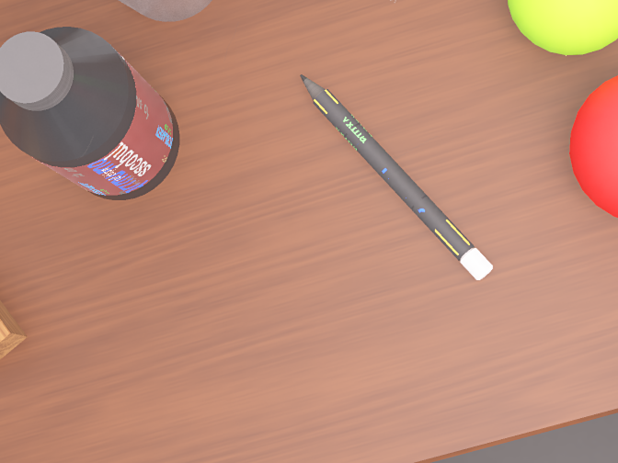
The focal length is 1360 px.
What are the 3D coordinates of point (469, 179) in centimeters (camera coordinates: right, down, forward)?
(7.7, -2.5, 65.7)

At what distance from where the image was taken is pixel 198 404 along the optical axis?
0.659 m

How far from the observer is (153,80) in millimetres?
687

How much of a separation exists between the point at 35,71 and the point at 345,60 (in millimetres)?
182

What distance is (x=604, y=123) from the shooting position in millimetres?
594

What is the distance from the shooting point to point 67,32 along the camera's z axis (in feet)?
1.921

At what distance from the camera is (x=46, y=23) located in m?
0.700

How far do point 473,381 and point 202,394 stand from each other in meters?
0.130

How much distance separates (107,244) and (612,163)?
0.821 ft

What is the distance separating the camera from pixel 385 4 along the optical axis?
677 millimetres

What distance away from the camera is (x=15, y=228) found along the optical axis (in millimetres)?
685

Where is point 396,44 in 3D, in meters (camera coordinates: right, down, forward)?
(0.043, -0.092, 0.673)

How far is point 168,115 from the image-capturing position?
0.662 meters

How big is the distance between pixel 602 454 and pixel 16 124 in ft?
3.108

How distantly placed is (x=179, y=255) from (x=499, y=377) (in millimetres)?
167

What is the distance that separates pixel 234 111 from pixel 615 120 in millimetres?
191

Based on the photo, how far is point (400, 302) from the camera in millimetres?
653

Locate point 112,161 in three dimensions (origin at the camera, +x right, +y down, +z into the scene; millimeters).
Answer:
(-88, -32, 608)
